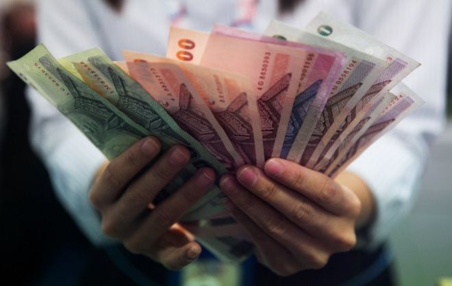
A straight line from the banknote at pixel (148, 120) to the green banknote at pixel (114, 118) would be 2.2 cm long.
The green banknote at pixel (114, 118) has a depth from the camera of 41.4 cm.
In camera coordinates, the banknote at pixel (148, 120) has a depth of 40.7 cm.
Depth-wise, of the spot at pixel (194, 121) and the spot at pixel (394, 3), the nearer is the spot at pixel (194, 121).
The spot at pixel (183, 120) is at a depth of 40.3 cm.
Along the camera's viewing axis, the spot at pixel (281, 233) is 45.8 cm out.
